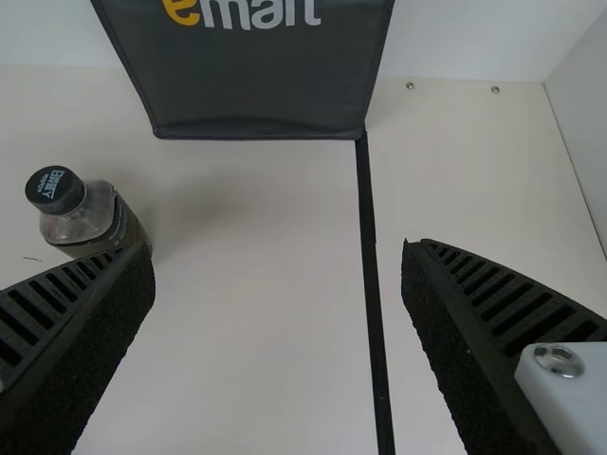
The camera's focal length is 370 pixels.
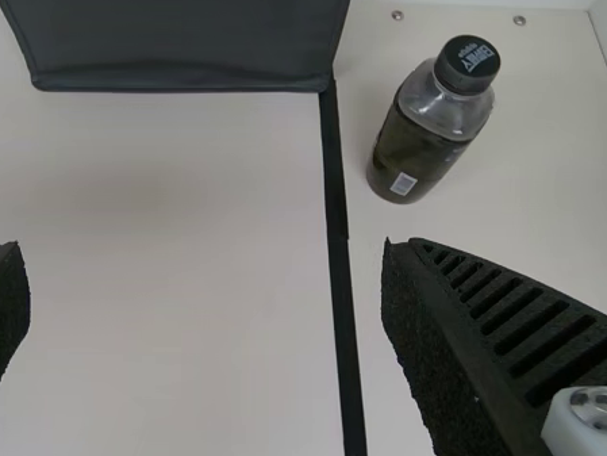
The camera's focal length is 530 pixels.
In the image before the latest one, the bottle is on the left.
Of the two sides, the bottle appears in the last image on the right.
